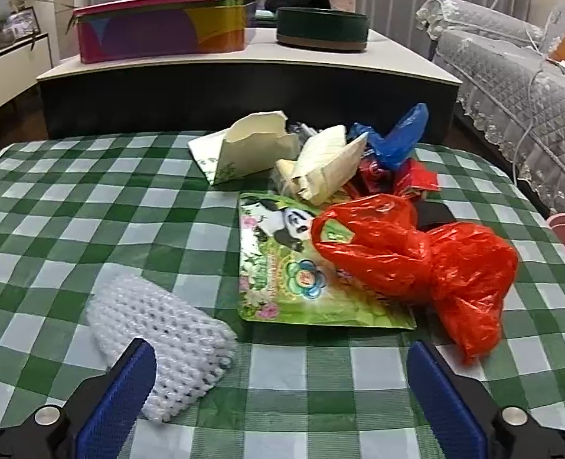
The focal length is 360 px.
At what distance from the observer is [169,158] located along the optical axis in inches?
15.63

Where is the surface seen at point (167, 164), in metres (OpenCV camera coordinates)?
(-0.128, -0.073, 0.388)

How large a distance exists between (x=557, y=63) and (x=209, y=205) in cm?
160.3

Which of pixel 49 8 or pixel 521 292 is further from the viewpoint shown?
pixel 49 8

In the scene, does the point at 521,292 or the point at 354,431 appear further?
the point at 521,292

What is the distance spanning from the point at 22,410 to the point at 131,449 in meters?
0.077

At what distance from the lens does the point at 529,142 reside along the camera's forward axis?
0.900 meters

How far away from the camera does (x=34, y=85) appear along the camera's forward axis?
4.612 feet

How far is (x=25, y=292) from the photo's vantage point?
8.97 inches

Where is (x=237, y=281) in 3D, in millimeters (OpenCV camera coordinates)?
(-32, 37, 257)

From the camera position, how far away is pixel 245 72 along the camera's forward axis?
16.46 inches

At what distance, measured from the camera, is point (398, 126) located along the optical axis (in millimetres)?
301

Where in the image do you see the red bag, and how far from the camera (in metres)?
(423, 265), 0.209 metres

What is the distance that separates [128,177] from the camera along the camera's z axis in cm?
36.4

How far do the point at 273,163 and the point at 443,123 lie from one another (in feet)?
0.848

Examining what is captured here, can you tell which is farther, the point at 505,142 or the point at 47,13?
the point at 47,13

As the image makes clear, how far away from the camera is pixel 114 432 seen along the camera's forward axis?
7.3 cm

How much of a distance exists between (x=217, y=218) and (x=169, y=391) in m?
0.171
